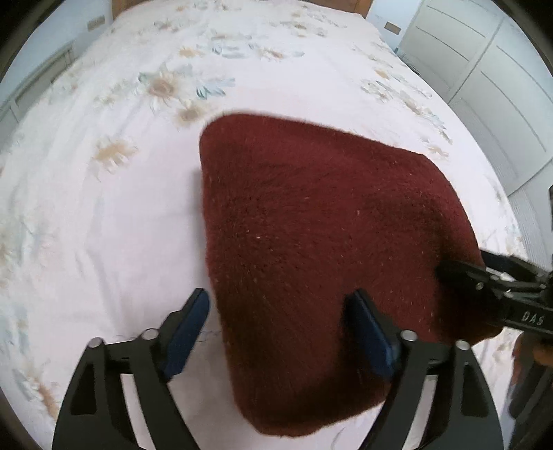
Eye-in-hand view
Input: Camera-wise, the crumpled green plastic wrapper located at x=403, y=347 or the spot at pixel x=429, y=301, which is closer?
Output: no crumpled green plastic wrapper visible
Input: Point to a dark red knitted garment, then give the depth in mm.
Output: x=311, y=225, 128 millimeters
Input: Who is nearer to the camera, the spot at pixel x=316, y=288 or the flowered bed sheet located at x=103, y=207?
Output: spot at pixel x=316, y=288
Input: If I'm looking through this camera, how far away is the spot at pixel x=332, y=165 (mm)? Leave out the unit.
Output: 150
